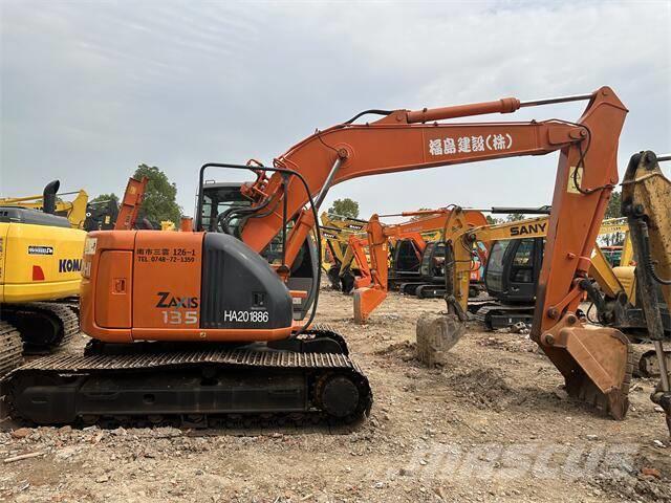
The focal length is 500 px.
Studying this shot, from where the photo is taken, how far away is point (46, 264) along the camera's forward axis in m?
6.45

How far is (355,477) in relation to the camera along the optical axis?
3.68 meters

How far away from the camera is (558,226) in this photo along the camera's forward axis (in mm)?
5539

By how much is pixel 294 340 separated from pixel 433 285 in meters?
13.7

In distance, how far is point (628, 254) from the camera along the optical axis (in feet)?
35.7

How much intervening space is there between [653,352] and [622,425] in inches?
98.0

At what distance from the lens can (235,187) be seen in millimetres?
6656

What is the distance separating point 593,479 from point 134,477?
3.35 metres

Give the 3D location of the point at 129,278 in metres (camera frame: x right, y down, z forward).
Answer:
(-1.83, 0.24, 4.46)

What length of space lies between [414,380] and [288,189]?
307 cm

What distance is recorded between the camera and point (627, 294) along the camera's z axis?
29.6ft

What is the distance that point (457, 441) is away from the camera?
446 cm

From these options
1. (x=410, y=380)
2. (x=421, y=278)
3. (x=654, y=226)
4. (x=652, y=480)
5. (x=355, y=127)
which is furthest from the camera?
(x=421, y=278)

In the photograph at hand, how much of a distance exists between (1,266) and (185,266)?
297cm

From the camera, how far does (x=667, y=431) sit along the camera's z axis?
4.77 m

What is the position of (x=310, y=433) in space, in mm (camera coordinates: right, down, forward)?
(-223, 1646, 4543)

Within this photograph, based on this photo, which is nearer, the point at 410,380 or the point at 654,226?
the point at 654,226

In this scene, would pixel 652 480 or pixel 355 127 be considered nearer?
pixel 652 480

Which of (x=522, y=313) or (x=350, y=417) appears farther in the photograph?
(x=522, y=313)

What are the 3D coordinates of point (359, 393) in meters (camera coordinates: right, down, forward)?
(0.22, 1.30, 4.61)

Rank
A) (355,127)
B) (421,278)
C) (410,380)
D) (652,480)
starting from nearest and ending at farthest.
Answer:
(652,480) → (355,127) → (410,380) → (421,278)

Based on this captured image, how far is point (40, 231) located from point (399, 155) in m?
4.62

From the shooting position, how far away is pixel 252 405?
179 inches
